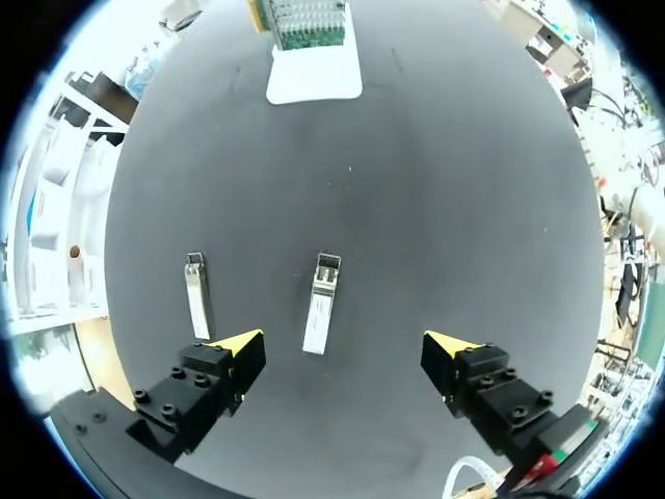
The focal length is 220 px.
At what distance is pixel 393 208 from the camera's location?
0.14 metres

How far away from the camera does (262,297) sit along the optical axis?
0.14 meters

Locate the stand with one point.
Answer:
[313, 73]

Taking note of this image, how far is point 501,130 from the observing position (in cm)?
14.4

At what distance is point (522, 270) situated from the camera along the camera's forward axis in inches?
5.42

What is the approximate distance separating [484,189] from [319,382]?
0.626 ft

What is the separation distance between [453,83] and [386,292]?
21.1cm

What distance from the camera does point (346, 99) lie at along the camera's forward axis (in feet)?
0.48

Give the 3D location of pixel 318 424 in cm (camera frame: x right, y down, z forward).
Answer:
(-1.9, 13.4, 13.3)

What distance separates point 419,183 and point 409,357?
122 mm

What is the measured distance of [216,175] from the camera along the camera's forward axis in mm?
143

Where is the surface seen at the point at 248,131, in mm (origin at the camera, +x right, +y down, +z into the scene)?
(-75, -99, 145)

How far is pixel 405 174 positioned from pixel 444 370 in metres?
0.12

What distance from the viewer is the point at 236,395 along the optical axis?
7.1 centimetres

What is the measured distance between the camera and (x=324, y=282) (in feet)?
0.43
